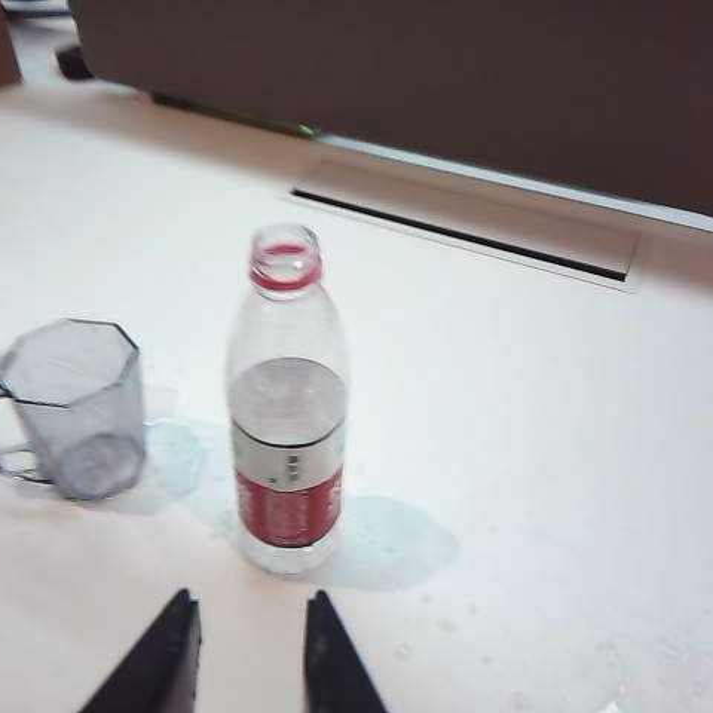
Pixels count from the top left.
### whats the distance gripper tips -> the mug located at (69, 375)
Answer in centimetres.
37.7

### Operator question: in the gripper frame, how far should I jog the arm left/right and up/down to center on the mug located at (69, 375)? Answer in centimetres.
left: 15.9, then down: 16.0

